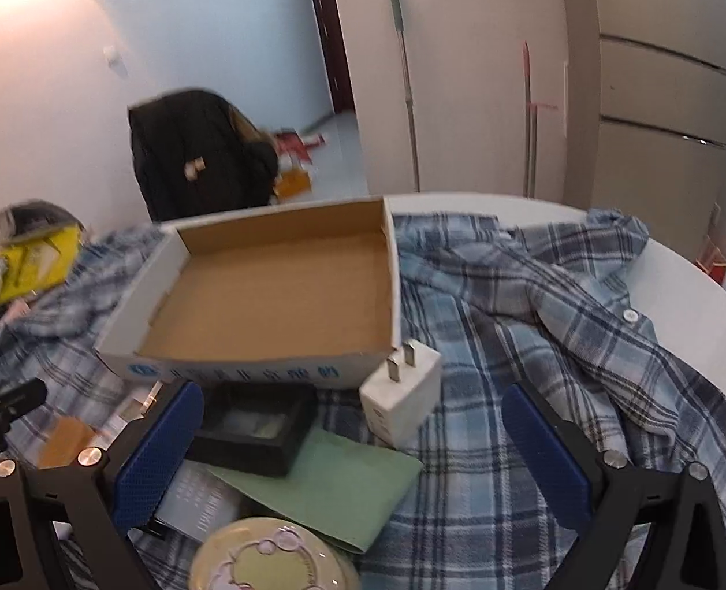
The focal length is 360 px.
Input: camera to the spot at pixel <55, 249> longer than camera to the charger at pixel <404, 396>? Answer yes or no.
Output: Yes.
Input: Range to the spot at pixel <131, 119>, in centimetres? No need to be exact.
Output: About 113 cm.
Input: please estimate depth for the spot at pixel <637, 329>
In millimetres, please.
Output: About 192 mm.
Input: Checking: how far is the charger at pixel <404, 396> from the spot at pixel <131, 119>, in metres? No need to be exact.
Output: About 1.58 m.
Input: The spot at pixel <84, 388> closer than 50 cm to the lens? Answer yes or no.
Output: Yes.
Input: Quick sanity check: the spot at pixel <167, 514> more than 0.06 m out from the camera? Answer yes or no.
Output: Yes.
